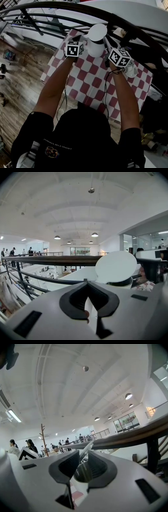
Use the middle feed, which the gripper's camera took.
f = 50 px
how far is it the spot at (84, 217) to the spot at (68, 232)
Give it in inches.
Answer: about 101.8 inches
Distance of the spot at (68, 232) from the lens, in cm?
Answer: about 503.8 centimeters
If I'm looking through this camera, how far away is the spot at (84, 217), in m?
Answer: about 3.082 meters
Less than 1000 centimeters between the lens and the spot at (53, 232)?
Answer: yes
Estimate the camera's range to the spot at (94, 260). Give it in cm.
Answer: about 34.3 centimeters
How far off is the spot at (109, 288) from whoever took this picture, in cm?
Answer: about 6.6 centimeters
